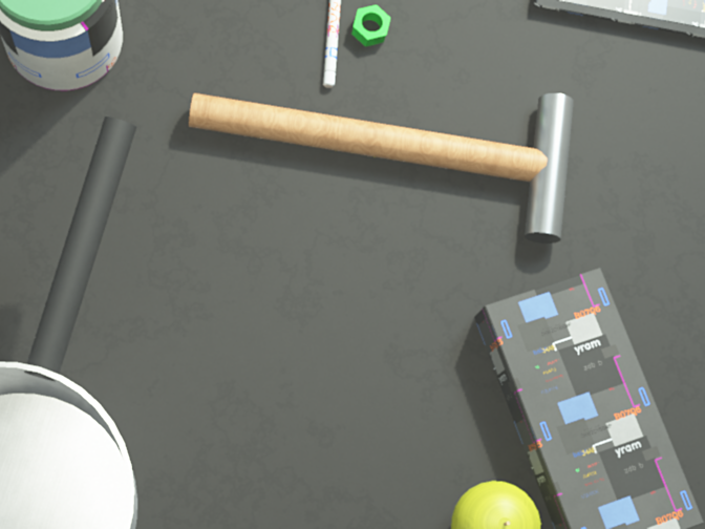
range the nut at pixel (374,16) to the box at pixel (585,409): 33.9 centimeters
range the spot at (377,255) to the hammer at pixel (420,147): 8.6 centimeters
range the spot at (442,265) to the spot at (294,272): 11.0 centimeters
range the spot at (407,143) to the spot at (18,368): 32.7 centimeters
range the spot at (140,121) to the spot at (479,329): 29.5 centimeters
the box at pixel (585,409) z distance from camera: 89.8 centimeters
